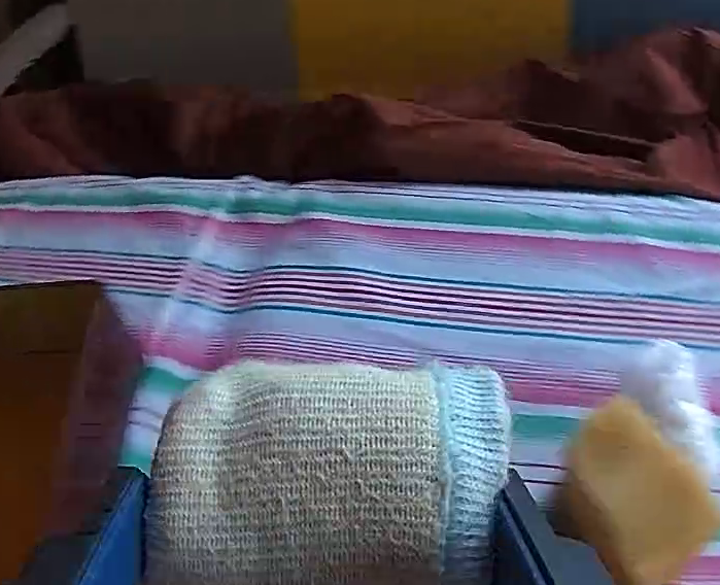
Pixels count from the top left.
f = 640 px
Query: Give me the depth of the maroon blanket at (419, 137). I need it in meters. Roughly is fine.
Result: Approximately 0.39 m.
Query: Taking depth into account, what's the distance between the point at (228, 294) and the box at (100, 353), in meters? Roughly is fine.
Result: Approximately 0.10 m.
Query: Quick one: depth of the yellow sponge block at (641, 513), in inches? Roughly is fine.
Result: Approximately 7 in.
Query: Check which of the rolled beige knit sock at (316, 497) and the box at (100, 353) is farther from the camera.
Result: The box.
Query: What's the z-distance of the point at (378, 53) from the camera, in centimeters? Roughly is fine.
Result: Approximately 83 cm.
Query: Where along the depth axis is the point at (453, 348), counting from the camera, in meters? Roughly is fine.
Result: Approximately 0.30 m.
